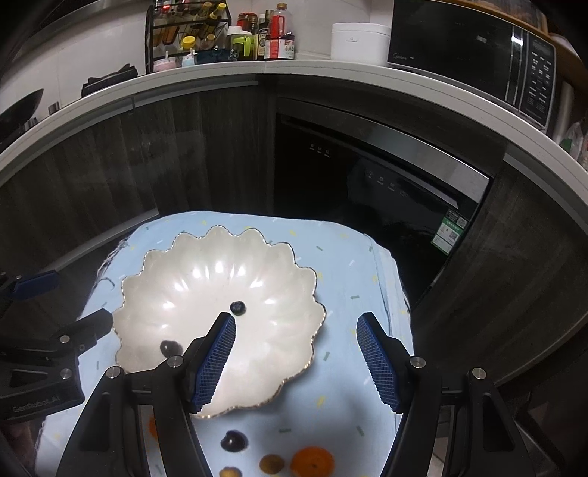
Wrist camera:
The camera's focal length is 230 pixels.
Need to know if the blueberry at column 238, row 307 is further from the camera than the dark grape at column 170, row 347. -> yes
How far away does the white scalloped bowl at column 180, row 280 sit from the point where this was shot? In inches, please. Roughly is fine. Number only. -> 13
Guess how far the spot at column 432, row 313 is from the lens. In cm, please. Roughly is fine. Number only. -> 43
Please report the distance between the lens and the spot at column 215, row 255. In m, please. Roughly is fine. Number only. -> 0.36
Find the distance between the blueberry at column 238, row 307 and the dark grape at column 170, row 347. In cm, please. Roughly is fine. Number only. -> 11
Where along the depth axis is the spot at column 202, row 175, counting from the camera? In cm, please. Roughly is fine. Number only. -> 64
